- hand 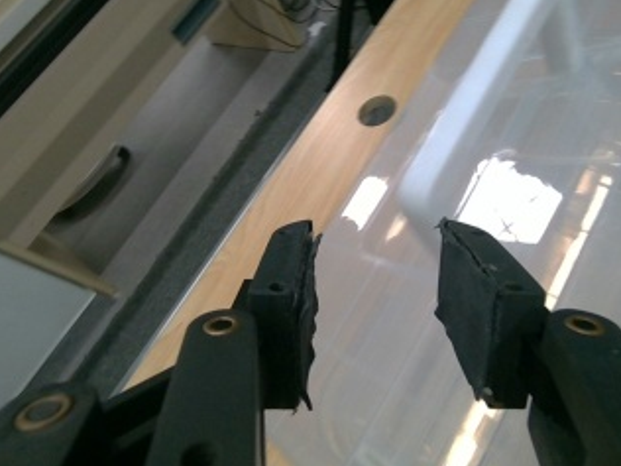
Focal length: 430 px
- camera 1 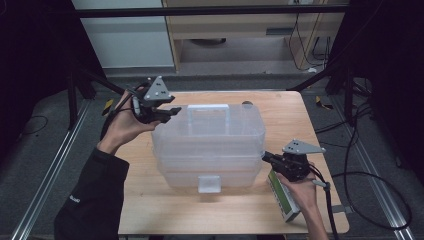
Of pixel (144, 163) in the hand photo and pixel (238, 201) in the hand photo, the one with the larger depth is pixel (144, 163) in the hand photo.
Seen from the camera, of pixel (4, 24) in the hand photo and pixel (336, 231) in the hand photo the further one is pixel (4, 24) in the hand photo.
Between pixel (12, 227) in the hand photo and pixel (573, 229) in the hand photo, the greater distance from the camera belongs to pixel (12, 227) in the hand photo.
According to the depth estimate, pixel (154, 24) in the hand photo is 1.32 m from the camera.
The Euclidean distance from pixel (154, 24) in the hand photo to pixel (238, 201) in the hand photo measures 0.60 m.
